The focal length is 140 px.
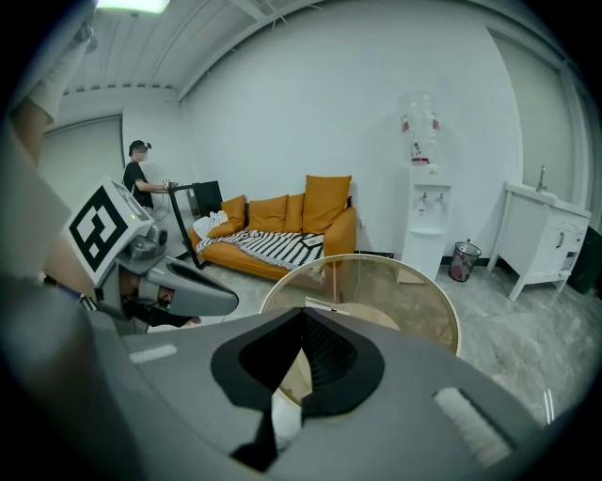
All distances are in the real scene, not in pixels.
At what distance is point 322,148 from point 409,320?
49.31 inches

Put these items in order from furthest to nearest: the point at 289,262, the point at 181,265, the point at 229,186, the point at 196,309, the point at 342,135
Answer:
1. the point at 229,186
2. the point at 342,135
3. the point at 289,262
4. the point at 181,265
5. the point at 196,309

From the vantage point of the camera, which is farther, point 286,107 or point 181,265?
point 286,107

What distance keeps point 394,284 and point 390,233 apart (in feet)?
2.298

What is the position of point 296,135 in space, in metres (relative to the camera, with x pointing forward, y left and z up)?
(1.092, 0.050, 0.911)

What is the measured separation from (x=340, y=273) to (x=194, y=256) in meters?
1.696

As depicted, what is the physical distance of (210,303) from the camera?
0.113 metres

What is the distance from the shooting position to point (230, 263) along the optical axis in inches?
44.08

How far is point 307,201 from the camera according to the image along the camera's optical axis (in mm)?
1173

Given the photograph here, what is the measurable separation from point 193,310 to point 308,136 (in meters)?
1.344

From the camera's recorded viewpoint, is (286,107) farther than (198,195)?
No

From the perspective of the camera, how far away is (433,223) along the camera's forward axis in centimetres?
67.8

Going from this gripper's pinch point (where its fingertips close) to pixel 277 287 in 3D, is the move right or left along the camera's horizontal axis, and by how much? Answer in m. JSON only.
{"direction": "left", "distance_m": 0.088}

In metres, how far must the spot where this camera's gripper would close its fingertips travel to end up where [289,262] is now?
0.716

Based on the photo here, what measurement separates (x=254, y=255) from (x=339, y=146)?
1.058 metres

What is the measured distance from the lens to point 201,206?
62.69 inches

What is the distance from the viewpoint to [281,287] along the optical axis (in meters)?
0.522

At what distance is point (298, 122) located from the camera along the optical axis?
1032 mm

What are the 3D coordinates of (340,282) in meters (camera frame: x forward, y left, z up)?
(0.699, -0.198, -0.225)

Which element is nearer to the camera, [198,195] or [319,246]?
[319,246]

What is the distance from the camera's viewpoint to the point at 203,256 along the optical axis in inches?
53.92

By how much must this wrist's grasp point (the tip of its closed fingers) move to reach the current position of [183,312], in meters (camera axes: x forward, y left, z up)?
(-0.009, 0.100, -0.014)

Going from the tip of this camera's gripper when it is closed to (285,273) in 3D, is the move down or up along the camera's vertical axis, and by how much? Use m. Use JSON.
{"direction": "down", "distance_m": 0.164}

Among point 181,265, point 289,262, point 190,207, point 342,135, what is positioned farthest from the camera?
point 190,207

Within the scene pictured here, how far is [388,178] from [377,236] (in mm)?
484

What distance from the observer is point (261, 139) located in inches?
48.96

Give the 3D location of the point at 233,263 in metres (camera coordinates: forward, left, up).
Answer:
(1.091, 0.565, -0.205)
